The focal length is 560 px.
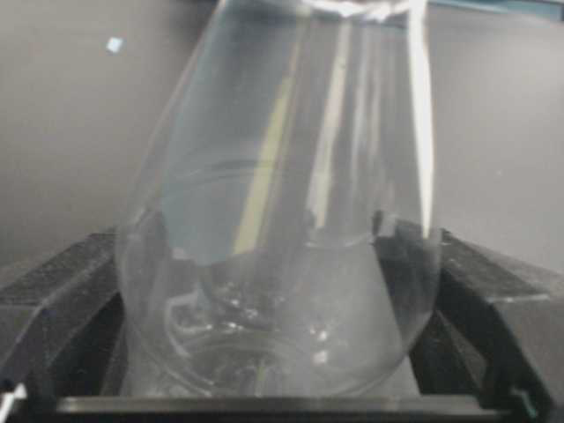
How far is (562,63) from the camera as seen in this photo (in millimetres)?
240
